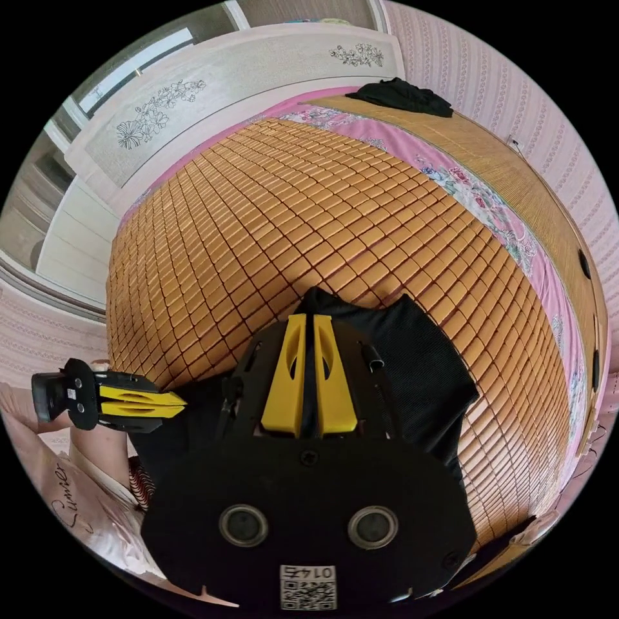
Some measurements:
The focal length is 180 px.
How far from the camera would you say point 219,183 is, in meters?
0.335 m

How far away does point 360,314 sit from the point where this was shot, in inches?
8.3 in

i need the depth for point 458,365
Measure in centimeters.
17.7 cm

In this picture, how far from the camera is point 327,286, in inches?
9.0 in

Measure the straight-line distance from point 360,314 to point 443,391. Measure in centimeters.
14.9 cm

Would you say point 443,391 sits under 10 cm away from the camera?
no

